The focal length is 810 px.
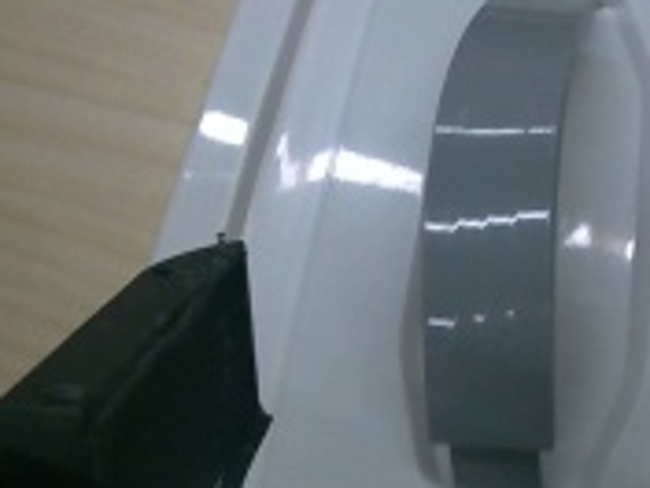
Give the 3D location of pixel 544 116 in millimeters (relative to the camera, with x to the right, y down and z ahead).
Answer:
(43, -25, 150)

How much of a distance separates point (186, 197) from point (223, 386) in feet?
0.39

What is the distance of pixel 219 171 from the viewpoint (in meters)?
0.20

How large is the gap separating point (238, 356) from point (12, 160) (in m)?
0.15

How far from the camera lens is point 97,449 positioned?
68 millimetres

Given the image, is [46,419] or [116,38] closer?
[46,419]

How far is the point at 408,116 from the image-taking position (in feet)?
0.65

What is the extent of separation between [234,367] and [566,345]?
93 millimetres

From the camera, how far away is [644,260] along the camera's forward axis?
6.60 inches

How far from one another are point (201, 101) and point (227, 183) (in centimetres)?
3.2

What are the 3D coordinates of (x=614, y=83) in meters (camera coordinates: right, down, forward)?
(0.072, -0.040, 0.190)

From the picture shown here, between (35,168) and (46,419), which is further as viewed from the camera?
(35,168)

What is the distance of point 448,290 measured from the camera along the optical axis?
14.5 centimetres

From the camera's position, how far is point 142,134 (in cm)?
22.2

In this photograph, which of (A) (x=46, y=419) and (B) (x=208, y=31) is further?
(B) (x=208, y=31)

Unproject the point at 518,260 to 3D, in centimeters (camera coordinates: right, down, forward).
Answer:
(3.5, 0.3, 14.2)

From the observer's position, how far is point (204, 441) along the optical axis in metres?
0.09

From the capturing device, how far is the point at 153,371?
0.249 feet

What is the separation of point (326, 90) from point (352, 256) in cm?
4.8

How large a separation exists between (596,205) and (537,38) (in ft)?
0.13

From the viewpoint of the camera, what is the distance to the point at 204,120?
0.687 ft
